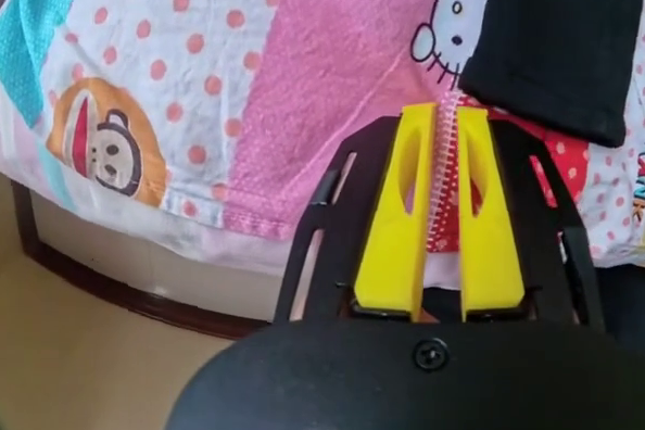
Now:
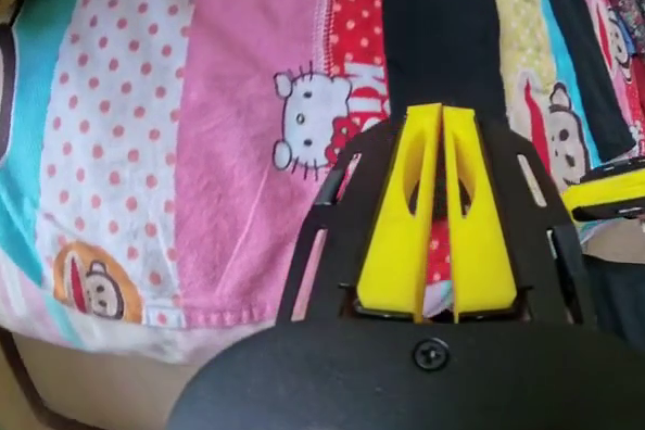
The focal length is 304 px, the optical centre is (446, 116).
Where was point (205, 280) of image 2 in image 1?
[271, 175]
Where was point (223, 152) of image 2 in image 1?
[348, 12]
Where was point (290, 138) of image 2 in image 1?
[438, 26]
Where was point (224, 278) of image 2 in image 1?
[297, 178]
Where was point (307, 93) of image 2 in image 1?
out of view
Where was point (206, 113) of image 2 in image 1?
out of view
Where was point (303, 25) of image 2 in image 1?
out of view
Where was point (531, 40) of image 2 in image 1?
out of view
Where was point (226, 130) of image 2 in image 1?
out of view
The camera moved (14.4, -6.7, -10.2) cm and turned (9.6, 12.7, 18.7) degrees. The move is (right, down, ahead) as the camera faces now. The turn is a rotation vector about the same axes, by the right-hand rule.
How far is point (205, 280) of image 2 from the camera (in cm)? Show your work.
Match in image 1: (271, 175)
Lens distortion: too large to triangulate
Depth by eye ≈ 32.1 cm
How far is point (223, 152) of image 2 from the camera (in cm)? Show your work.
Match in image 1: (348, 12)
Lens distortion: too large to triangulate
Depth by eye ≈ 39.1 cm
